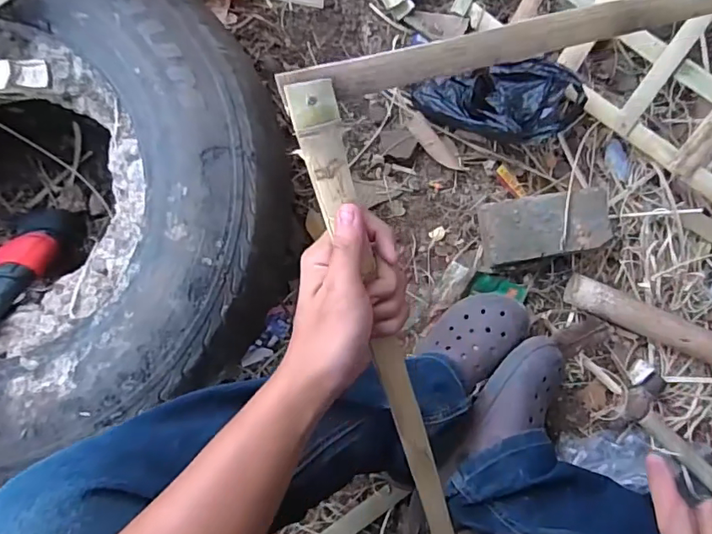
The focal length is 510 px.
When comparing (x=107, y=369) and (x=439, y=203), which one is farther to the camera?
(x=439, y=203)

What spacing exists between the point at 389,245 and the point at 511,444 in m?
0.360

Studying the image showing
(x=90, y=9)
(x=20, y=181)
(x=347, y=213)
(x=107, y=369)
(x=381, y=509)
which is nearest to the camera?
(x=347, y=213)

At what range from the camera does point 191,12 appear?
21.86 inches

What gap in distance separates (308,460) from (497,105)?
48.5 centimetres

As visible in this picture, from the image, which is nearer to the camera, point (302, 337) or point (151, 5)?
point (302, 337)

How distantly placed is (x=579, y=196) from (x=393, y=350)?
410 millimetres

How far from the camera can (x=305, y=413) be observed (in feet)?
1.055

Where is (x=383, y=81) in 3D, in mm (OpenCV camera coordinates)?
(19, -113, 316)

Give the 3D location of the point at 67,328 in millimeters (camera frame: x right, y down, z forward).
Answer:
(-272, 62, 536)

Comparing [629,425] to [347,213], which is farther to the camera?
[629,425]

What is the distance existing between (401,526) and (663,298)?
0.489 m

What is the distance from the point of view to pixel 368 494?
2.185 ft

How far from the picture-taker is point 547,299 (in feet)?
2.301

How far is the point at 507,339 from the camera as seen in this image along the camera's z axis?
619 mm

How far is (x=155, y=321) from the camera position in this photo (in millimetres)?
494

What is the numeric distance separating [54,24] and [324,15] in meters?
0.346

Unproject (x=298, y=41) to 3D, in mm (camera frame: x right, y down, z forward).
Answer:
(-75, -320, 761)

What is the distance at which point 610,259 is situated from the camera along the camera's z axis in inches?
27.76

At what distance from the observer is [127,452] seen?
36.6 centimetres

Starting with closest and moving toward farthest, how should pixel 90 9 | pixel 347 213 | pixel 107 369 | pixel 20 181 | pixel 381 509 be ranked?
pixel 347 213
pixel 107 369
pixel 90 9
pixel 381 509
pixel 20 181

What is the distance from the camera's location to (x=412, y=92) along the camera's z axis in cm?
71.7

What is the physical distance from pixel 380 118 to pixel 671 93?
1.452 ft
